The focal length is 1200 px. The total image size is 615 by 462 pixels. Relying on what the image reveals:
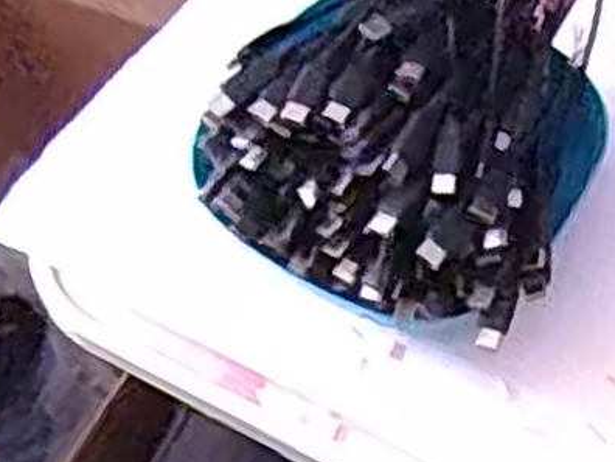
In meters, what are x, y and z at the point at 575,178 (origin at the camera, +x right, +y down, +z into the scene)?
(0.098, -0.019, 0.429)

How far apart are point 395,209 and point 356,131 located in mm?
29

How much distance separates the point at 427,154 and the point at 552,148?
5.5 cm

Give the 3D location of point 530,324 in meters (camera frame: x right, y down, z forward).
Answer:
(0.082, 0.034, 0.437)

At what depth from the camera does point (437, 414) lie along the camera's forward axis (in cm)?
42.2

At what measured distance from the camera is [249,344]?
44.9 centimetres

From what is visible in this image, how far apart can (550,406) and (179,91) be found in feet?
0.68

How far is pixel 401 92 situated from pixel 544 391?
11.9 centimetres

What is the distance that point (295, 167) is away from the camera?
411mm

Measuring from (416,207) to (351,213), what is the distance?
0.076 feet

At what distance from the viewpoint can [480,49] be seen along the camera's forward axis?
42.1 cm

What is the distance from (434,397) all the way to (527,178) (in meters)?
0.08

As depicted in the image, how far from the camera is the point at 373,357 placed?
0.43 meters

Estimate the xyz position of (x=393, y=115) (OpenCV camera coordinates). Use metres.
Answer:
(0.029, -0.038, 0.400)

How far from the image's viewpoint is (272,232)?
42.5 centimetres

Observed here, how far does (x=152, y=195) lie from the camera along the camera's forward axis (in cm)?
49.5

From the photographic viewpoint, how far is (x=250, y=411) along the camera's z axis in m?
0.43

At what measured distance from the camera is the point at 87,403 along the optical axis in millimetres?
737
